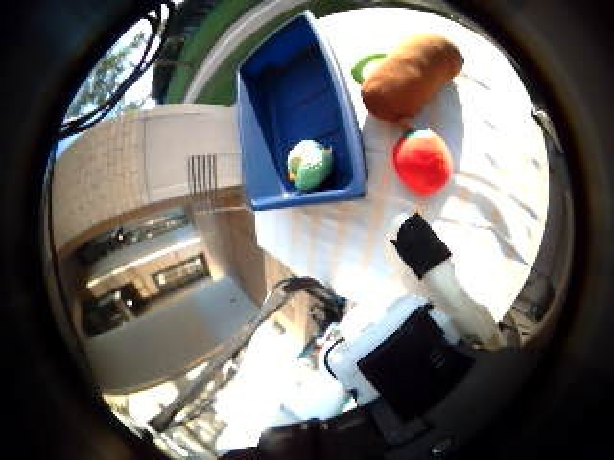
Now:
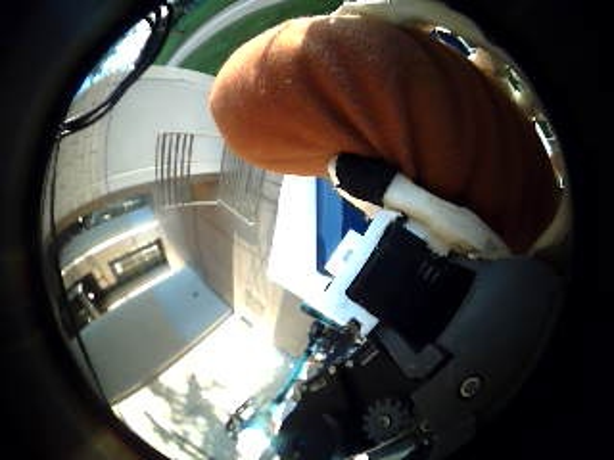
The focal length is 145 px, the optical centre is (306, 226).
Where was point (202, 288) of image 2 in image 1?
[240, 295]
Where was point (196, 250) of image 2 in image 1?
[233, 259]
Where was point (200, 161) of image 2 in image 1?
[224, 176]
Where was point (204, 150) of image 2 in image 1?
[226, 167]
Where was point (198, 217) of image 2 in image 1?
[235, 231]
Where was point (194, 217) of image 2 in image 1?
[231, 231]
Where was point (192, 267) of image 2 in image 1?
[232, 277]
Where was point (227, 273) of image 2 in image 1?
[260, 277]
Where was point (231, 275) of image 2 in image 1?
[263, 279]
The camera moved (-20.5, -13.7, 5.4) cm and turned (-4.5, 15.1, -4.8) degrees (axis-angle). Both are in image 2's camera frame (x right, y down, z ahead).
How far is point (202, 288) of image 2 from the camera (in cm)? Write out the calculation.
Match in image 1: (240, 295)
Lens distortion: too large to triangulate
Depth by eye ~ 285.4 cm
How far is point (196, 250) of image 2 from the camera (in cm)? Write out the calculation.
Match in image 1: (233, 259)
Lens distortion: too large to triangulate
Depth by eye ~ 264.0 cm
